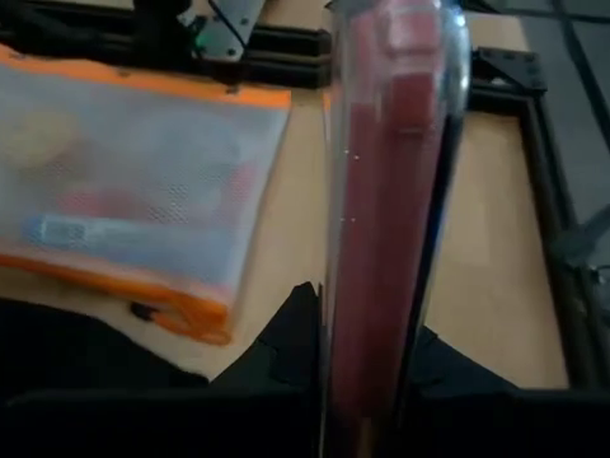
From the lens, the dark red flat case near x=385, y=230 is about 5.2 cm away.
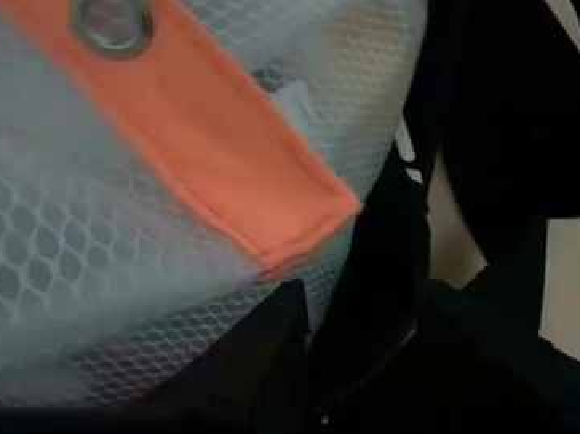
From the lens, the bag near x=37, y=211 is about 9.9 cm away.
